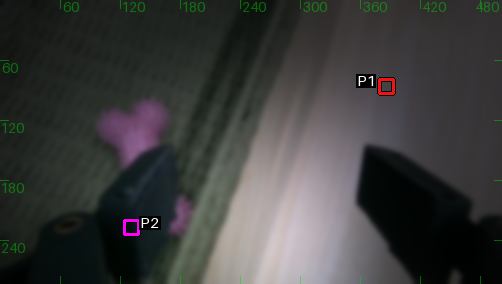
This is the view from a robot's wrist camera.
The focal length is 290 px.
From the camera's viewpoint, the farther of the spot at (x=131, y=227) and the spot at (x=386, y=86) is the spot at (x=386, y=86).
